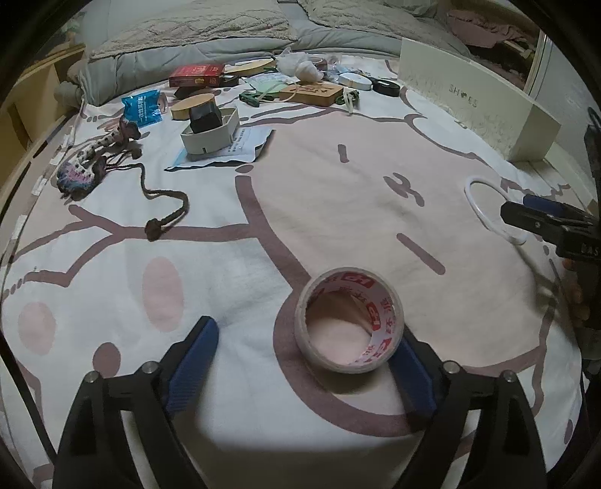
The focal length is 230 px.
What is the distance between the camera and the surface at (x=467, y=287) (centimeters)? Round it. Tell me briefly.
Seen from the camera, the surface at (x=467, y=287) lies at a depth of 11 cm.
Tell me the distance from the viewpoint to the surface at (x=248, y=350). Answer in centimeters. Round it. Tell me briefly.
The camera sees the surface at (x=248, y=350) at a depth of 10 cm.
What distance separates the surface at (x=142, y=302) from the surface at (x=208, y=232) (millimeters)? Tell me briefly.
The surface at (x=208, y=232) lies at a distance from the surface at (x=142, y=302) of about 60 mm.
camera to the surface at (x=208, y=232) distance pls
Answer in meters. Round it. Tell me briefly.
The z-distance from the camera to the surface at (x=208, y=232) is 0.14 m.
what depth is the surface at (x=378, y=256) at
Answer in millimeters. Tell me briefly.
From the lens, the surface at (x=378, y=256) is about 126 mm away.
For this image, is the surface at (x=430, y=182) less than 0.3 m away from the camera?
yes
